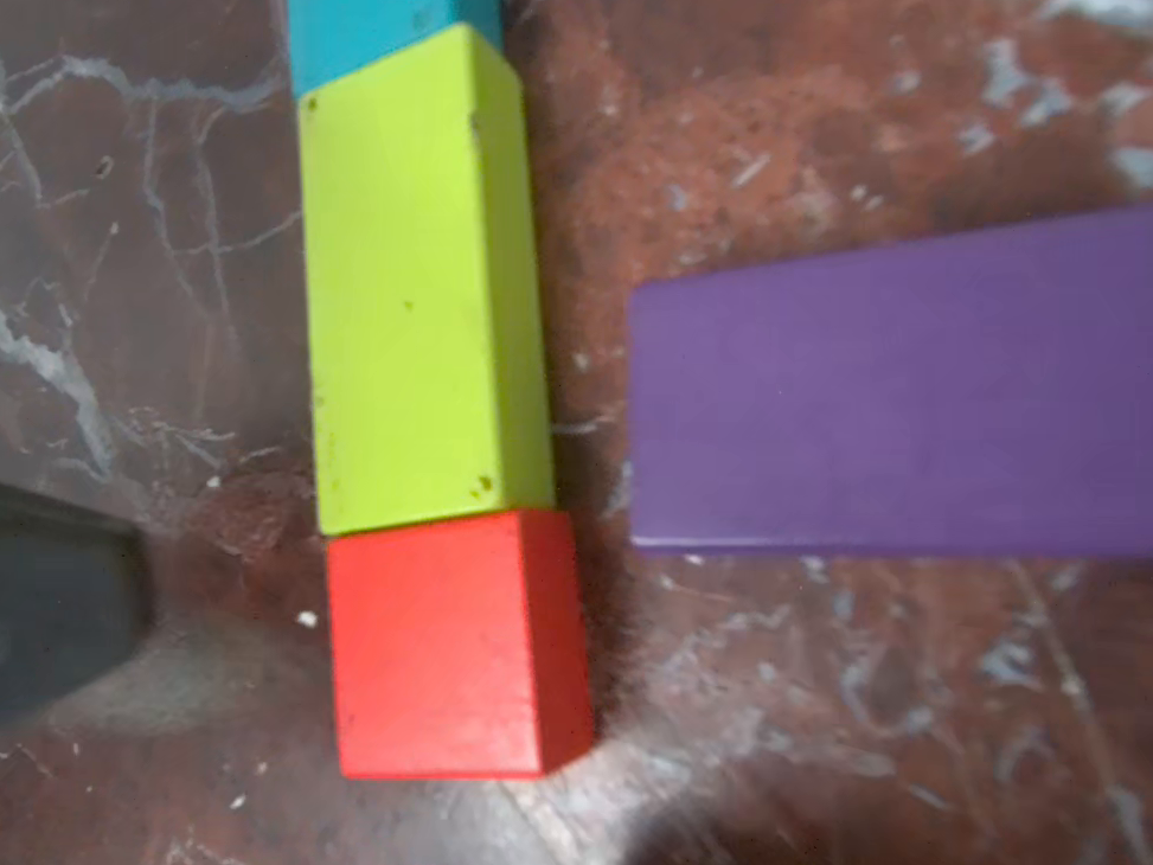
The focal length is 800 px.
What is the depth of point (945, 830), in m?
0.087
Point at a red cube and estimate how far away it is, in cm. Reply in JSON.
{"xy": [450, 598], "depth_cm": 9.9}
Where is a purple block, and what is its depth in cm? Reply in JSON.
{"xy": [1050, 386], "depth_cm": 7.3}
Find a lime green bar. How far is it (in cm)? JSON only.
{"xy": [418, 184], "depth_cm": 10.5}
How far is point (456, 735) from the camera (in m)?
0.097
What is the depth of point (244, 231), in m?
0.140
